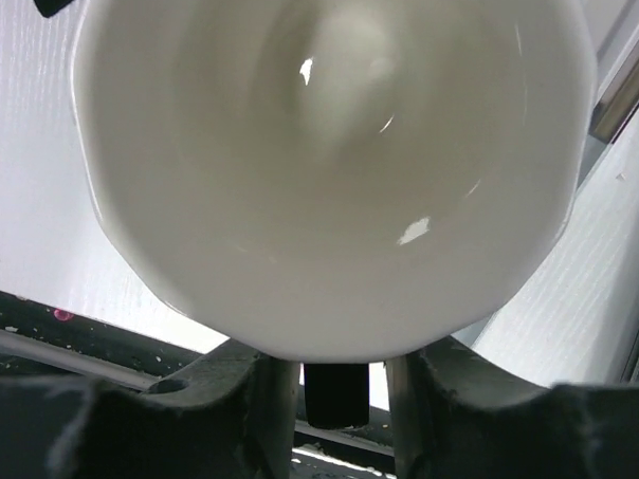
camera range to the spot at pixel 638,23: 16 cm.
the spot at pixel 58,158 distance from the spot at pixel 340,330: 16 cm.
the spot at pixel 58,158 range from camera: 19 cm.
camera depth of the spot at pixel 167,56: 9 cm.
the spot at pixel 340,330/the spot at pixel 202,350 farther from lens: The spot at pixel 202,350.
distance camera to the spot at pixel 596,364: 22 cm.
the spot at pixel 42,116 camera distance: 19 cm.
